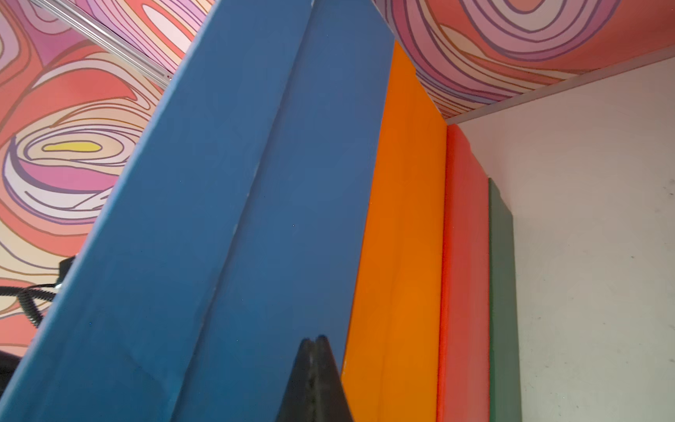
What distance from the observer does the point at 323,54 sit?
0.489 feet

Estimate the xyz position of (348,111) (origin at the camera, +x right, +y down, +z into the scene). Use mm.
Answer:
(6, -58, 163)

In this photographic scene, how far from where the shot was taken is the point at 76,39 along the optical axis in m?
0.57

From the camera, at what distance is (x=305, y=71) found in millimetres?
137

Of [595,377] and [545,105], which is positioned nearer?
[595,377]

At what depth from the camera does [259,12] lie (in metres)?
0.12

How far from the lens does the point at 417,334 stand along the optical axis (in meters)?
0.20

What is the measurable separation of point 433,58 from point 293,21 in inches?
17.98

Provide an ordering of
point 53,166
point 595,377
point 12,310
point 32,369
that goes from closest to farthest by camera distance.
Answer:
1. point 32,369
2. point 595,377
3. point 12,310
4. point 53,166

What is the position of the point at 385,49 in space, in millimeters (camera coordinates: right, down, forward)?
(36, -117, 204)

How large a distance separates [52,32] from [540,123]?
104.0 centimetres

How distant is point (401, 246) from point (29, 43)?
0.87 metres

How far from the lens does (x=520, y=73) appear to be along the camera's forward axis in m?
0.49

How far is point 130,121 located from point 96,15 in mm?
237

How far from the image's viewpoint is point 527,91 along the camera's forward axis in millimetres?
517

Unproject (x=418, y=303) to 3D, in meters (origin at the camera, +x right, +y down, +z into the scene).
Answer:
(0.061, 0.066, 0.208)

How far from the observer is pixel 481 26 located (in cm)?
43.9

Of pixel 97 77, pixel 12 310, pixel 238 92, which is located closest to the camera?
pixel 238 92

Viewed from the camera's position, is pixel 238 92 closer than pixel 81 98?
Yes

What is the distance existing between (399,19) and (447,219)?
0.37 m

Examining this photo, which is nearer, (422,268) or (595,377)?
(422,268)

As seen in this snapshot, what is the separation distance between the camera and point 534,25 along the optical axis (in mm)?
420
